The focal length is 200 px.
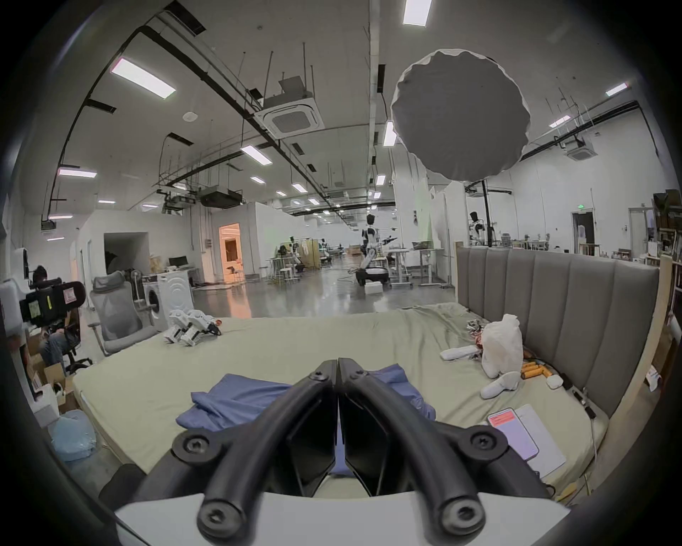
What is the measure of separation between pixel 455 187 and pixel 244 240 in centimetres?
700.1

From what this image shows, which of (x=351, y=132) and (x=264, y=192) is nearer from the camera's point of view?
(x=351, y=132)

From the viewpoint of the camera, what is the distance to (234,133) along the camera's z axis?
192.21 inches

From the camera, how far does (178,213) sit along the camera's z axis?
20.199ft

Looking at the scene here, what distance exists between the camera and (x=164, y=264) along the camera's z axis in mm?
5406

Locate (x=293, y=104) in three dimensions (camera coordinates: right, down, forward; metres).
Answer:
(-0.761, -2.693, 2.421)

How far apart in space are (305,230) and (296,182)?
1963 mm

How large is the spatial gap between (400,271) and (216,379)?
391.5 centimetres

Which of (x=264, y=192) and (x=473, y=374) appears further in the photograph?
(x=264, y=192)

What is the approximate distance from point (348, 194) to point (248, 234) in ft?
14.059

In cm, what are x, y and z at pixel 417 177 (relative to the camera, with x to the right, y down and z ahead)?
(235.6, -299.3, 554.8)

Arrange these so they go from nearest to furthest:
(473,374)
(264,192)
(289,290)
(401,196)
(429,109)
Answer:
(473,374) → (429,109) → (289,290) → (401,196) → (264,192)

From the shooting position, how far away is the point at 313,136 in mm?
6120

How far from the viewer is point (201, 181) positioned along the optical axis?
242.02 inches

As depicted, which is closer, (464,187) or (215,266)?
(464,187)

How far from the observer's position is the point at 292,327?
108.2 cm

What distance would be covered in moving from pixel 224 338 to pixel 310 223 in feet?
23.683

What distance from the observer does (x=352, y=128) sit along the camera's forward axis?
225.75 inches

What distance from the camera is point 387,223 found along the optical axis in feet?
24.422

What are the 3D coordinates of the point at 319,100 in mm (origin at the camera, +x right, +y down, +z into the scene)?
(-615, -4879, 4295)

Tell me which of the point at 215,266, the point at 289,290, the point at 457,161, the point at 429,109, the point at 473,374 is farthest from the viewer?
the point at 215,266

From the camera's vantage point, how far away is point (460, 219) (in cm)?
255.1

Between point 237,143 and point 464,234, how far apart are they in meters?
7.154
